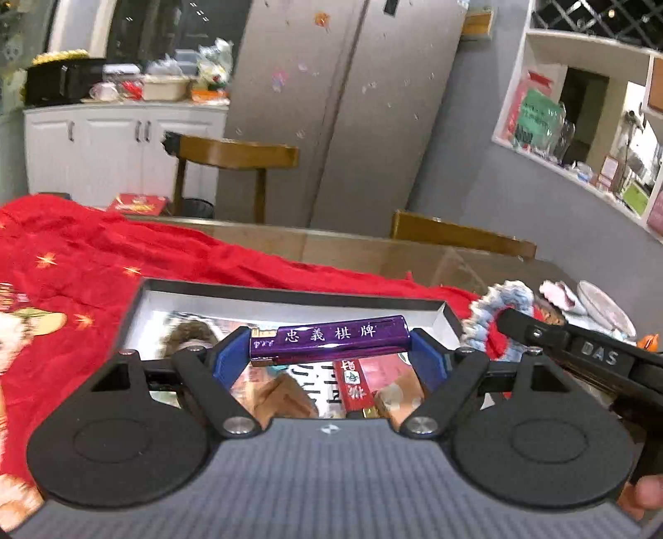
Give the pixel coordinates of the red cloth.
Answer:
(63, 265)

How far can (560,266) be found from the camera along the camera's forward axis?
2.600ft

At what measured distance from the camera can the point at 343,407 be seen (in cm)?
21.5

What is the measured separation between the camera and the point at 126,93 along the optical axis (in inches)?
51.61

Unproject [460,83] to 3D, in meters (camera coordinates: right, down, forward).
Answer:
(0.624, -0.851, 1.233)

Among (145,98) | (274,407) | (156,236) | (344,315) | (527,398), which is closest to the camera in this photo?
(527,398)

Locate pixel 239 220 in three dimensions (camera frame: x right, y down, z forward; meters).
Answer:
(-0.422, -0.183, 1.382)

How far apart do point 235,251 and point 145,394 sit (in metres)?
0.33

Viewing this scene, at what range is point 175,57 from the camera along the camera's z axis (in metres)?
1.40

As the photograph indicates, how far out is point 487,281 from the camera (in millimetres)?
542

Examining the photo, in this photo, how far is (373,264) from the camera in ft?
1.60

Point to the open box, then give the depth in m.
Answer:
(450,316), 0.333 m

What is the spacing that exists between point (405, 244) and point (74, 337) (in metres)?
0.54

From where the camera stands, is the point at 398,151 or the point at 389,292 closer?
the point at 389,292

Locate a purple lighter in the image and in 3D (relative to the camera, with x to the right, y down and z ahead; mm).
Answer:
[329, 340], at (-1, 38, 145)

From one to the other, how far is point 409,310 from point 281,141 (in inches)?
43.21

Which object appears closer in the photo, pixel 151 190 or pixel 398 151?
pixel 398 151

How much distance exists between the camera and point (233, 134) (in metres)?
1.17

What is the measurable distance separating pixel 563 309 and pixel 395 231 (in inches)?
16.17

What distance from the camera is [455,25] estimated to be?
1056 millimetres
